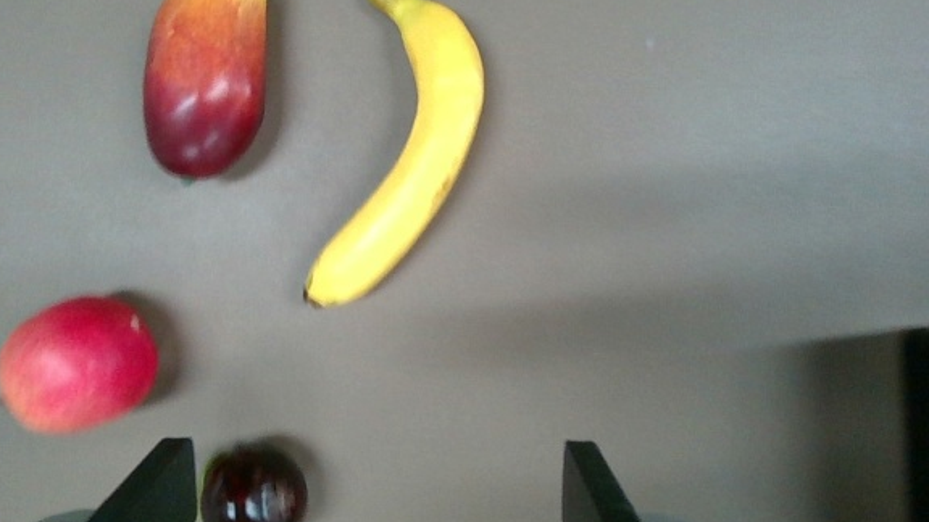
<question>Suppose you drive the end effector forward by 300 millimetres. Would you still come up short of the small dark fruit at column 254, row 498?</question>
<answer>no</answer>
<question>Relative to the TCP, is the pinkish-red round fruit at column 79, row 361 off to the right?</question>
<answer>no</answer>
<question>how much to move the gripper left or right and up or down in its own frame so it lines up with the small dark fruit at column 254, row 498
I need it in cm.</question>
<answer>left 8.0, down 9.6</answer>
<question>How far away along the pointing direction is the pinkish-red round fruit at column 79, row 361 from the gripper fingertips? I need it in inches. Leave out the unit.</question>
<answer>6.6</answer>
